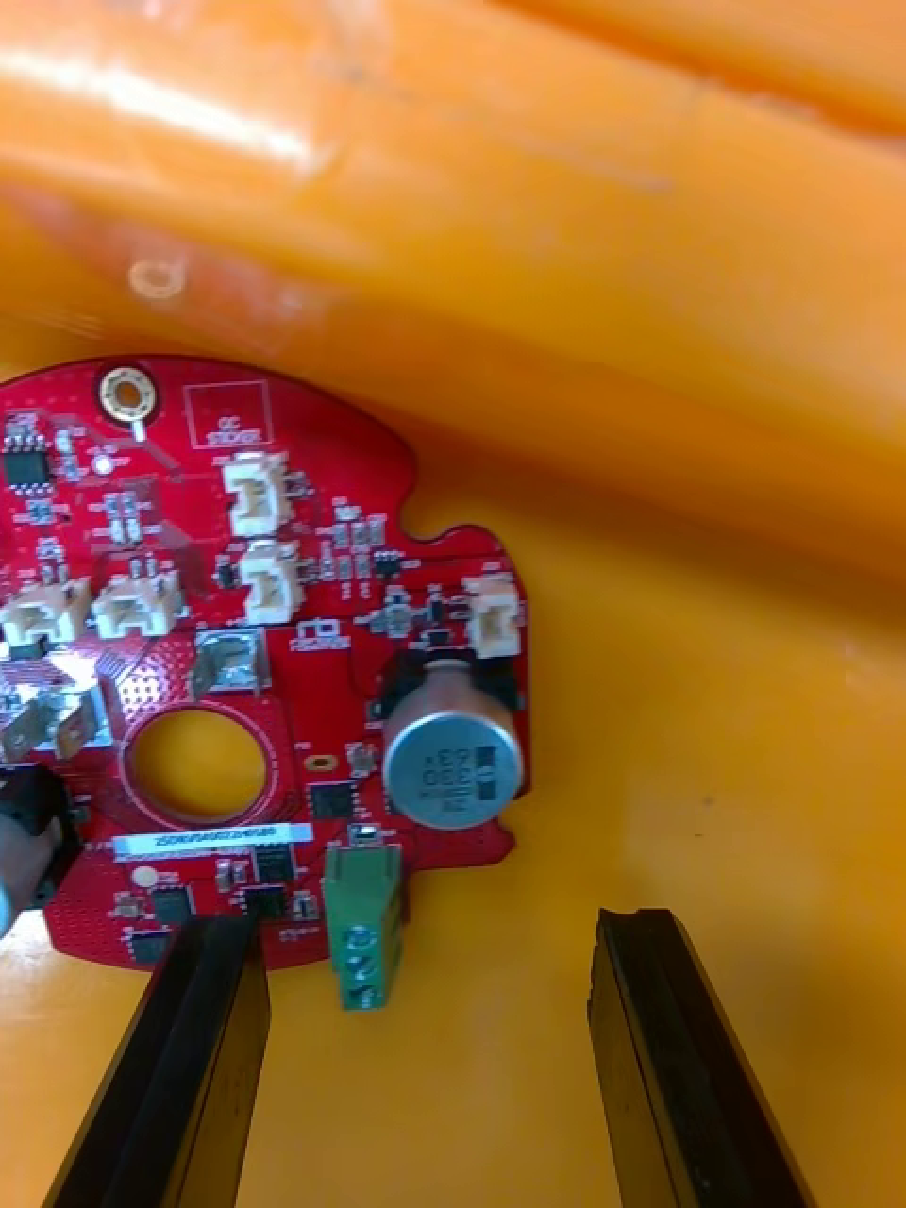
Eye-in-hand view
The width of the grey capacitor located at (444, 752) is 1.7 centimetres.
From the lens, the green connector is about 10.0 centimetres away.
